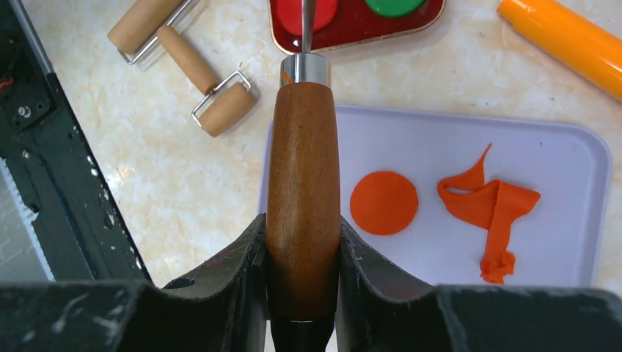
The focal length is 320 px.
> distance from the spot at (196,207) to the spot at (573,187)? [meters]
0.374 meters
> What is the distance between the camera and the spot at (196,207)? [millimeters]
361 millimeters
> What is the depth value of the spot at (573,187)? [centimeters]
27.9 centimeters
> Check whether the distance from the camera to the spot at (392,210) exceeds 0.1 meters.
yes
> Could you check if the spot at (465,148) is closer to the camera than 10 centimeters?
no
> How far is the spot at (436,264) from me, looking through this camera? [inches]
11.9 inches
